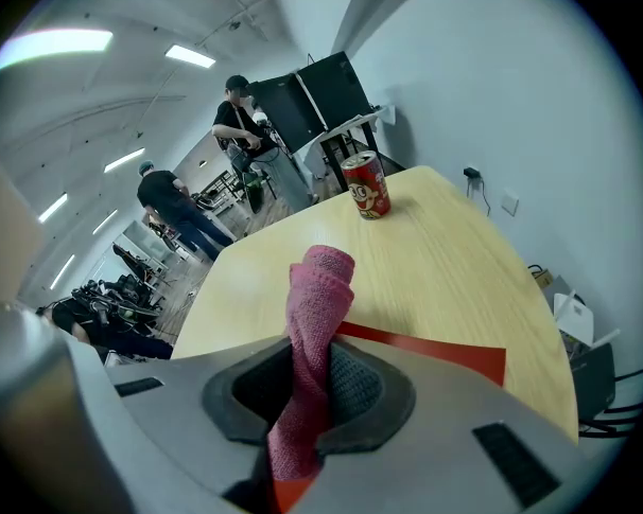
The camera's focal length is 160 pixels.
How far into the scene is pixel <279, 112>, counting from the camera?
Around 71.6 centimetres

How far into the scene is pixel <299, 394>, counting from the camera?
Around 8.2 centimetres

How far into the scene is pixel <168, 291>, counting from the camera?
Around 270.9 centimetres

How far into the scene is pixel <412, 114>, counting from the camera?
Around 86.0 centimetres

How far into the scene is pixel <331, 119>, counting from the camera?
Around 93.9 centimetres

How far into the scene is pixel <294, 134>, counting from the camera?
Around 81.5 centimetres

